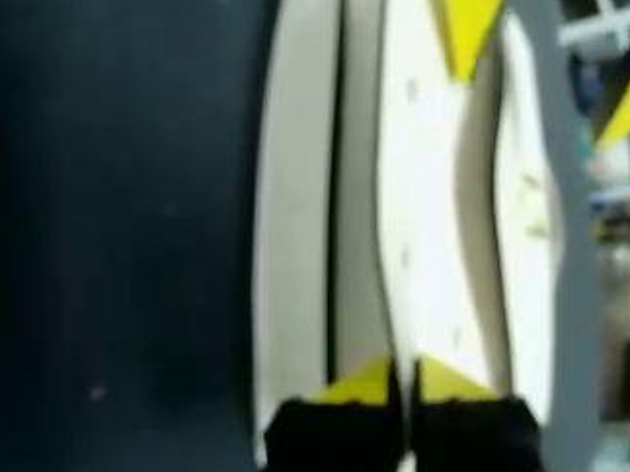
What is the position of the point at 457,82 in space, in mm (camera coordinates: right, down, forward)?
(48, -53, 130)

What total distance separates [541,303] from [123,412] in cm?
16.2

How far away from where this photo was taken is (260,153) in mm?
136

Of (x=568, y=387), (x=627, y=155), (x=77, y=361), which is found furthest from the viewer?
(x=627, y=155)

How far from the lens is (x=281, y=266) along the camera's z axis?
13.4 centimetres

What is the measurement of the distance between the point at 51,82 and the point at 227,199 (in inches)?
2.55

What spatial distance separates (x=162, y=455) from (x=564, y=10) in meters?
3.933

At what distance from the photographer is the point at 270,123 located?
0.450 feet

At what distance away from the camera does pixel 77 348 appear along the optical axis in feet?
0.306

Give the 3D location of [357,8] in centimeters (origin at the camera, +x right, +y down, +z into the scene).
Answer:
(1.5, -9.4, 15.4)

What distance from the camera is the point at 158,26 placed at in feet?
0.368

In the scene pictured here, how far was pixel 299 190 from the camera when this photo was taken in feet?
0.453

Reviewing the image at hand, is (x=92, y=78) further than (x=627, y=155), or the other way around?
(x=627, y=155)

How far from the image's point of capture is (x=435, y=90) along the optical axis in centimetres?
12.1

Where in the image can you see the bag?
[432, 186]

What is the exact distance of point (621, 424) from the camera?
2404mm

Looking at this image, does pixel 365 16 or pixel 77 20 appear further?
pixel 365 16

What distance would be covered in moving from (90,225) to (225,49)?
7.1cm
